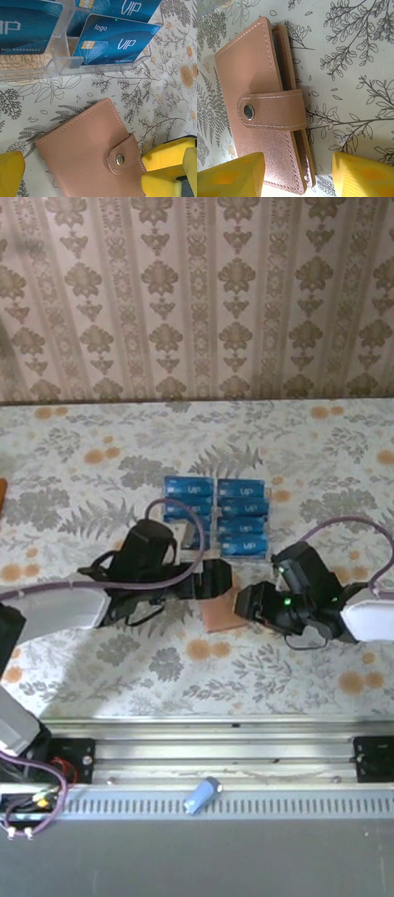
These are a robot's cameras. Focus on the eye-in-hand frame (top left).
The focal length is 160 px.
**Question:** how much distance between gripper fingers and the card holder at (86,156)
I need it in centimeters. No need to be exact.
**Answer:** 4 centimeters

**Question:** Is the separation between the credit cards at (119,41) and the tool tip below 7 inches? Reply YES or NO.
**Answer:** YES

